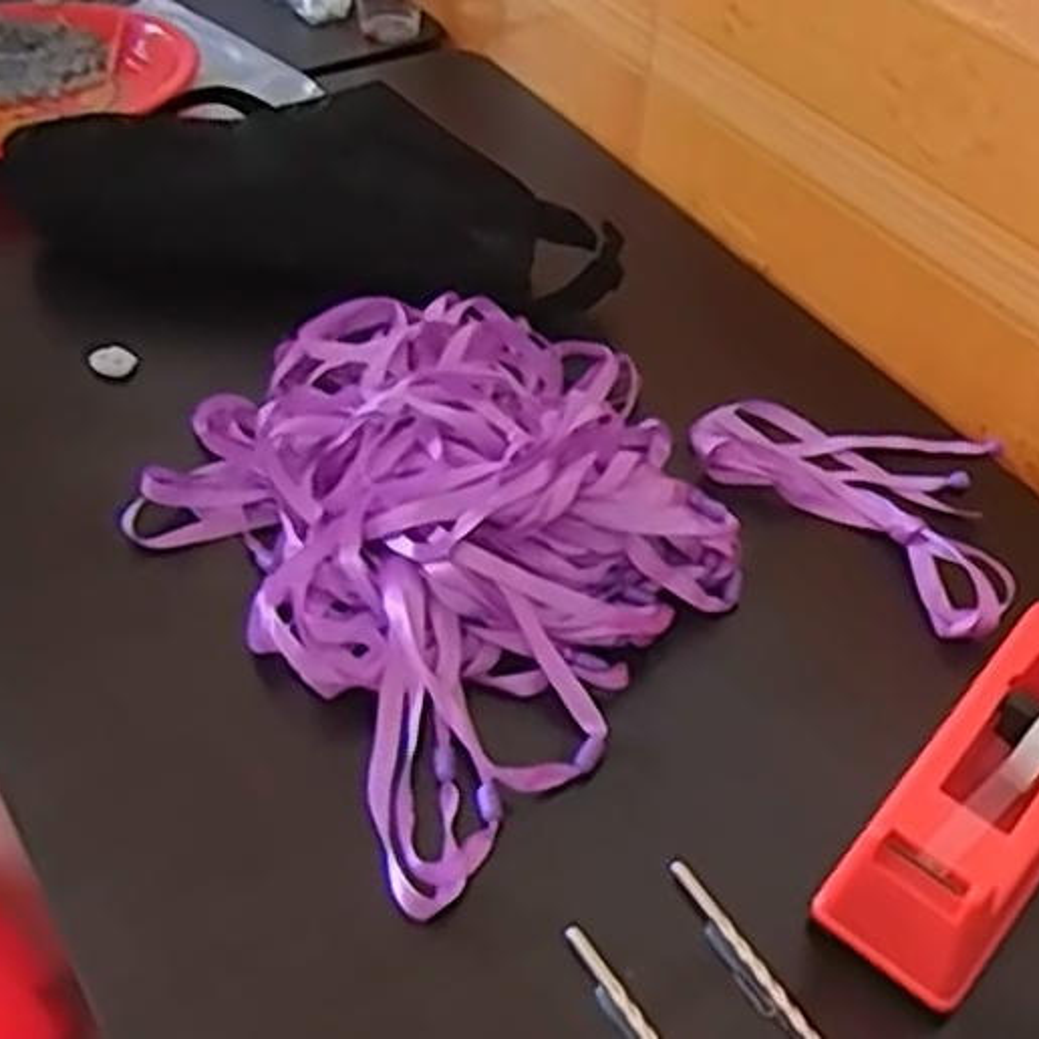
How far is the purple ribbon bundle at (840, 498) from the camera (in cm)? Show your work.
Opposite edges: (704, 414), (1002, 620)
True size ~ 18.1 cm
Size in the image = sqrt((1002 - 704)**2 + (620 - 414)**2) = 362 px
Focal length ~ 1280 px
Depth = focal length * true size / size in the image = 1280 * 18.1 / 362 = 64.0 cm
